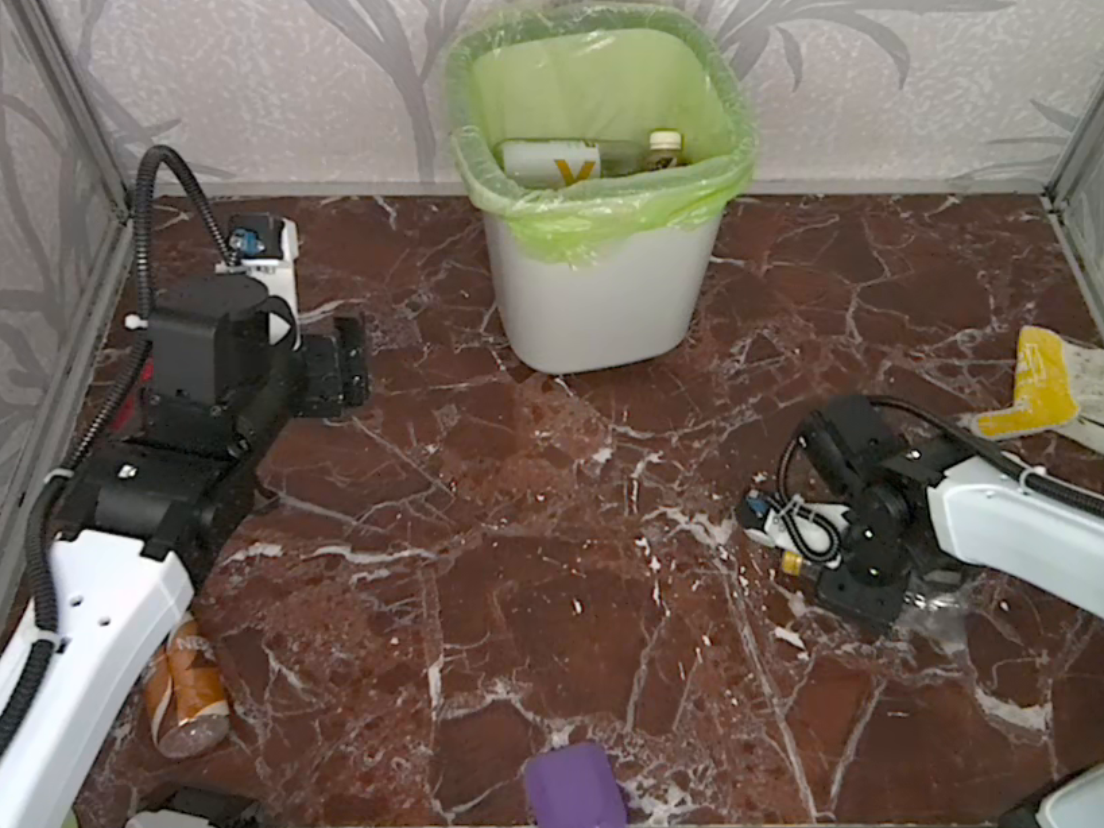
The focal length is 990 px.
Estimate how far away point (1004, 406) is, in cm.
103.8
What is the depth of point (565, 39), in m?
0.978
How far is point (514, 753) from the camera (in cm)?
82.4
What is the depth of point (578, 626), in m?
0.900
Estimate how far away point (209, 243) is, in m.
1.195
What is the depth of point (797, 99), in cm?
119.2
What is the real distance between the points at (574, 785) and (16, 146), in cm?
85.6
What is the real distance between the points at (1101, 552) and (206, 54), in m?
0.993
